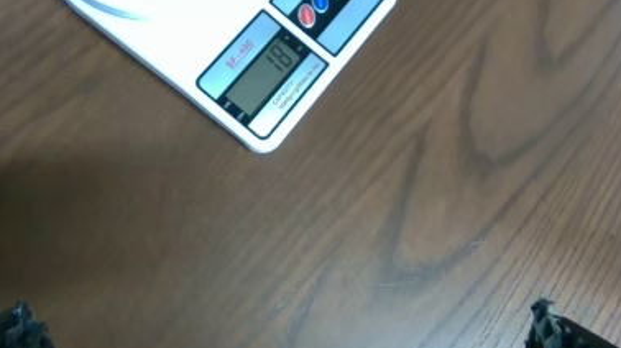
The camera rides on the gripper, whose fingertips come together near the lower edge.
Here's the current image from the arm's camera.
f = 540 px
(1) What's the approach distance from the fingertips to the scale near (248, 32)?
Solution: About 10.4 inches along the axis.
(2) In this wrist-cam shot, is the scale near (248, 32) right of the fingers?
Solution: nope
